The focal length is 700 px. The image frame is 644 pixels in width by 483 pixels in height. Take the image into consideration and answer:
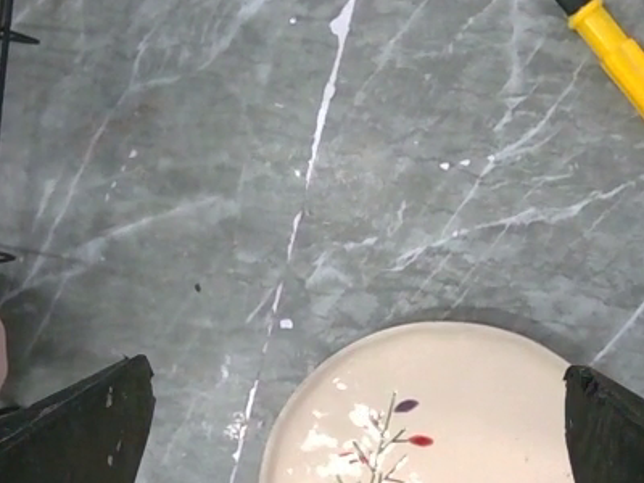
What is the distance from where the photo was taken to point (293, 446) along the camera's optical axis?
385mm

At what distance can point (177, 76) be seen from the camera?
0.394 m

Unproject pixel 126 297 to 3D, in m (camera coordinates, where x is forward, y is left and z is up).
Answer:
(0.411, 0.112, -0.033)

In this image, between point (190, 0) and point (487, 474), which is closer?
point (487, 474)

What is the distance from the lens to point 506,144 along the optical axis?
13.97 inches

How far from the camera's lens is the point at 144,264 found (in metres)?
0.407

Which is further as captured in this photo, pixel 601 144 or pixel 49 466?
pixel 601 144

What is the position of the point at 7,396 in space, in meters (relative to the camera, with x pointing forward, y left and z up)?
(0.435, 0.191, -0.095)

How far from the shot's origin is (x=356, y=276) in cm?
37.8

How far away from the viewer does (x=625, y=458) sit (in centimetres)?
10.3

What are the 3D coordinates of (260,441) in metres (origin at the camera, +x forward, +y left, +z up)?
(0.399, 0.035, -0.115)

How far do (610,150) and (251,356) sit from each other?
0.221 meters

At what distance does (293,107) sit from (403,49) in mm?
65

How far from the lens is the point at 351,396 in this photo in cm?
37.7

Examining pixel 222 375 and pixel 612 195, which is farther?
pixel 222 375

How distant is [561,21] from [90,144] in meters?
0.262

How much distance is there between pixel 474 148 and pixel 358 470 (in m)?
0.185

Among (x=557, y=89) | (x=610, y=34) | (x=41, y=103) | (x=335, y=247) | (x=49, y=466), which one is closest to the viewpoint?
(x=49, y=466)

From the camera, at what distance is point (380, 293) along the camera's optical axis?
0.376 m

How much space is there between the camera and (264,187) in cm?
38.7

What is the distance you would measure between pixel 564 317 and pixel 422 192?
0.099 meters

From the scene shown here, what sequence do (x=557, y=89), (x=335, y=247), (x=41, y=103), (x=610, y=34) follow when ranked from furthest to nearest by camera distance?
(x=41, y=103)
(x=335, y=247)
(x=557, y=89)
(x=610, y=34)

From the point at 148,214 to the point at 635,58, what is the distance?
0.267 metres
